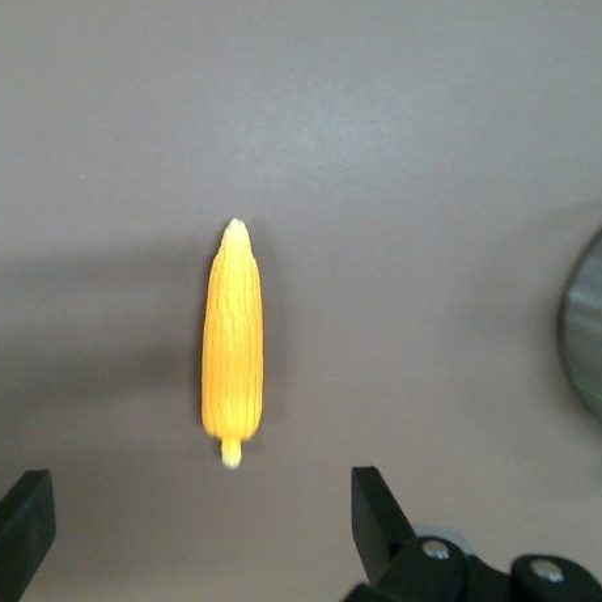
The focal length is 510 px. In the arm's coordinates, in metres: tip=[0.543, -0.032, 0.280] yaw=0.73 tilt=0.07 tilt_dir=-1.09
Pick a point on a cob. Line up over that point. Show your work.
Cob: at (232, 342)
Going straight down, the gripper lands at: (225, 312)
Offset right in the picture ≈ 0.004 m
Offset up in the picture ≈ -0.022 m
Picture right, in the arm's axes = (cos(yaw), sin(yaw)) = (cos(0.73), sin(0.73)) = (0.745, 0.667)
Picture up, in the arm's axes = (-sin(yaw), cos(yaw)) = (-0.667, 0.745)
Move = offset right · picture right + offset up · picture up = 0.004 · (0.745, 0.667) + (-0.022) · (-0.667, 0.745) = (0.018, -0.014) m
Goal = tip + move = (0.543, -0.032) + (0.018, -0.014) = (0.561, -0.046) m
Distance to move = √(0.018² + (-0.014)²) = 0.023 m
Lined up before moving (within 0.02 m)? 0.023 ≥ 0.02, so no
